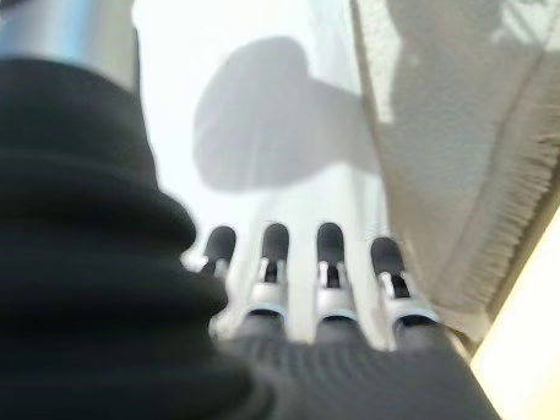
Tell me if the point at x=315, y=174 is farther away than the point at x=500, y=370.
No
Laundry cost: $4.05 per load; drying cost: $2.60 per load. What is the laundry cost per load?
The laundry cost is $4.05 per load.
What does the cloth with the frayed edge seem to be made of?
It seems to be made of woven fabric.
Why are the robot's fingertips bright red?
They aren't red; they're black.
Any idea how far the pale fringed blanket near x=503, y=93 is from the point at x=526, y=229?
Around 5.8 inches
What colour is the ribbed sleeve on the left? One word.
Black
